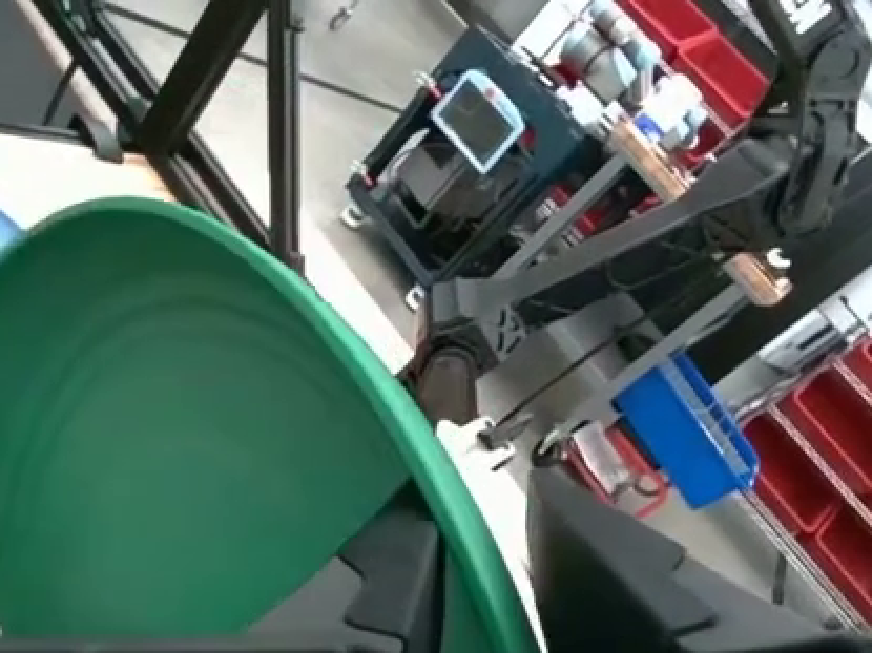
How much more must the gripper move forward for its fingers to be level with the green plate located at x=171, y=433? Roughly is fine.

5 cm

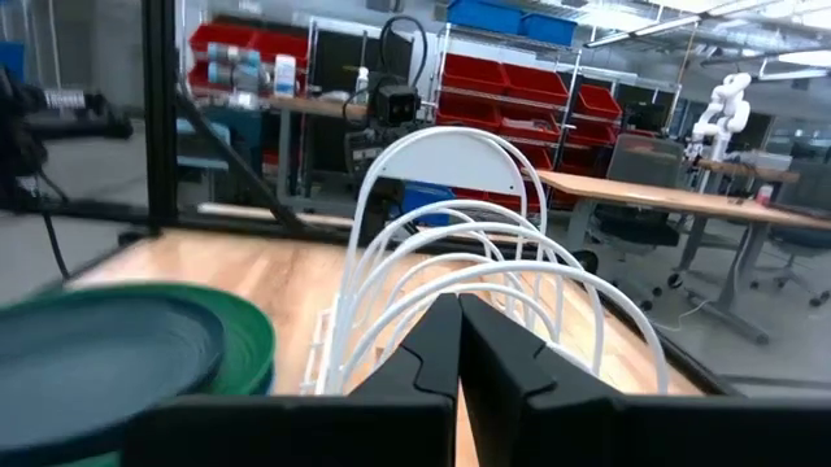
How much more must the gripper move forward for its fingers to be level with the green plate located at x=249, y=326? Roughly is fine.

23 cm

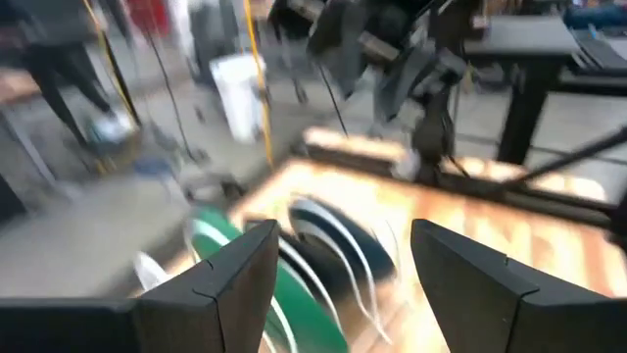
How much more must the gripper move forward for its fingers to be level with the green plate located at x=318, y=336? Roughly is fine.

12 cm

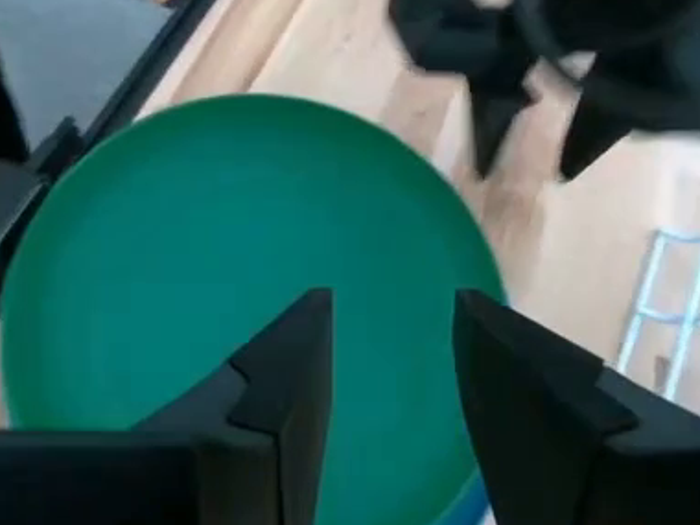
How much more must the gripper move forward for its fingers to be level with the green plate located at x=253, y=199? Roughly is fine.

23 cm

